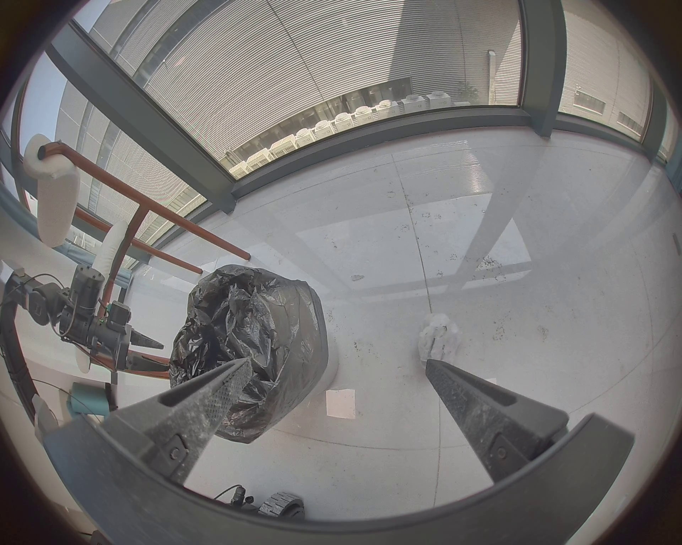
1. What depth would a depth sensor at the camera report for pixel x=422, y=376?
323 millimeters
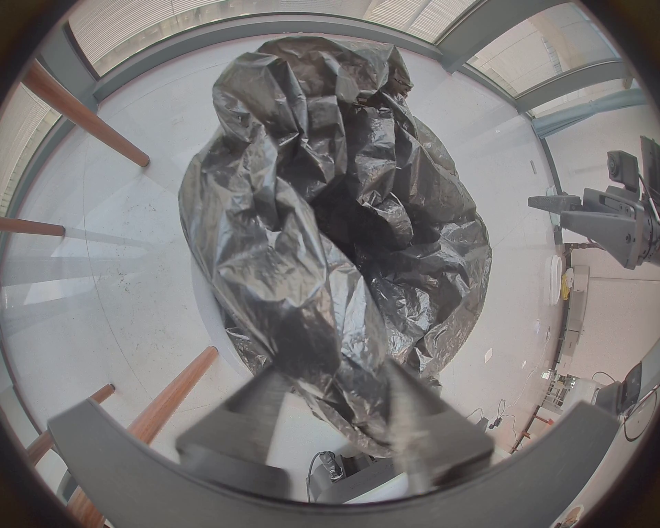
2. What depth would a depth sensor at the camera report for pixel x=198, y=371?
239 millimeters
